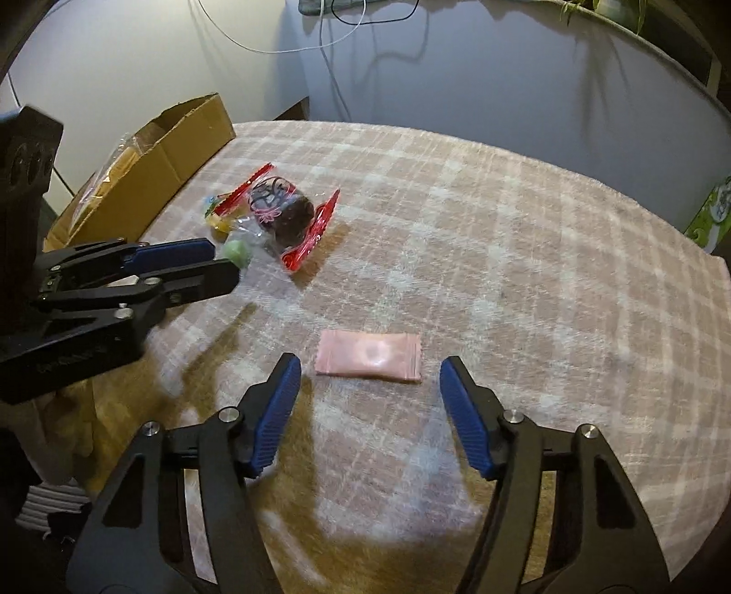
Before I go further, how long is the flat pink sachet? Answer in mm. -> 50
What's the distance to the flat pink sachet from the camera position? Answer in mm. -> 124
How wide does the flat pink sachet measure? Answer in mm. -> 21
